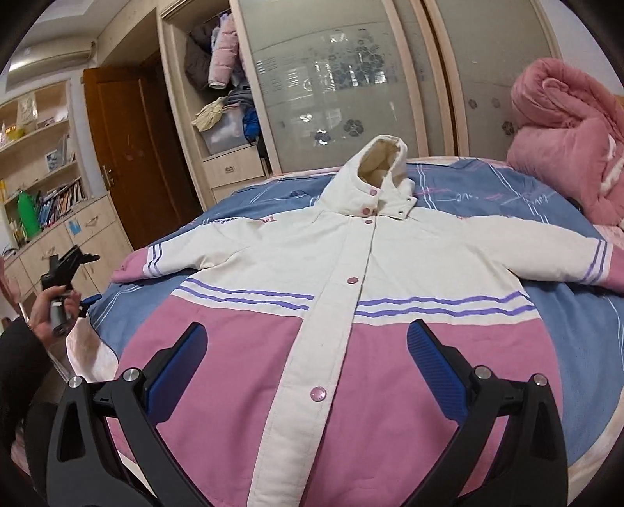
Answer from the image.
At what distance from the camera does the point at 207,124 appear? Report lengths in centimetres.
Roughly 122.9 centimetres.
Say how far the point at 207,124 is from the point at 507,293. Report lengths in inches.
62.2 inches
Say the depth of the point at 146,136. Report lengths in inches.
Around 63.9 inches.
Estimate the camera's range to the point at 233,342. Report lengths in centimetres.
The point at 233,342 sits about 25.3 centimetres away.
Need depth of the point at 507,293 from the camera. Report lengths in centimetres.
The depth is 21.0 centimetres.
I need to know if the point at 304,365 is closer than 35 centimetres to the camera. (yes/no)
yes
